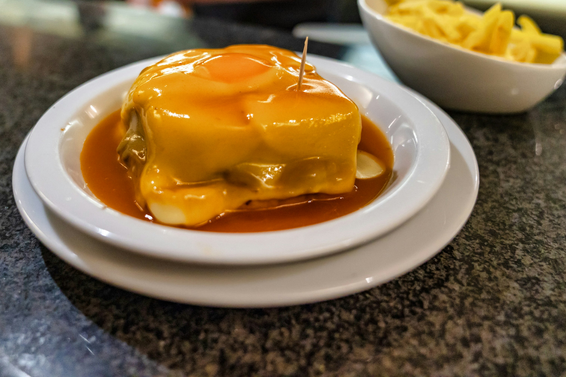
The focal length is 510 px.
[request] Measure the straight-line distance from the bowl of french fries near (463,50) to the francesinha sandwich near (235,133).
A: 0.244 m
B: 0.459 m
[reply] A
[request] Which is bigger, the francesinha sandwich near (235,133) or the bowl of french fries near (463,50)?
A: the francesinha sandwich
B: the bowl of french fries
[reply] B
[request] Estimate how far from the lens the bowl of french fries near (463,50) is.
A: 0.428 m
B: 0.261 m
[reply] A
